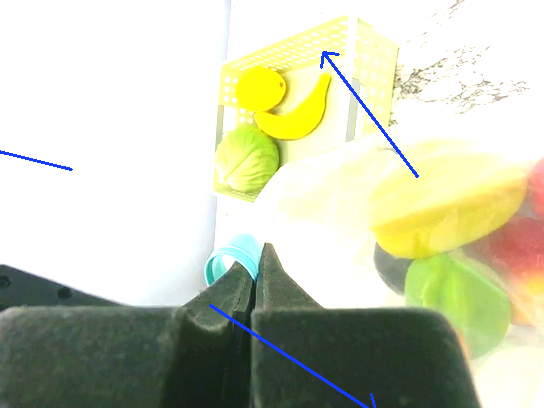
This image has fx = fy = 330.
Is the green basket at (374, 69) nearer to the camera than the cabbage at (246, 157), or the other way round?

That's the green basket.

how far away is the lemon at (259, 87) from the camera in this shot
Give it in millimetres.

482 mm.

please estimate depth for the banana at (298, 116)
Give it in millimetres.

The banana at (298, 116) sits about 441 mm away.

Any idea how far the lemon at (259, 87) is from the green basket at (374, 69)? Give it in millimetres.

About 199 mm.

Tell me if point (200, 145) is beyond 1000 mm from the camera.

nope

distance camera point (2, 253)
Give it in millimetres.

I'd estimate 570 mm.

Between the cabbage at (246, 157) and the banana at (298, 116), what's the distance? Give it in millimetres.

Close to 98 mm.

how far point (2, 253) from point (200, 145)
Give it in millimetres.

It's about 410 mm.

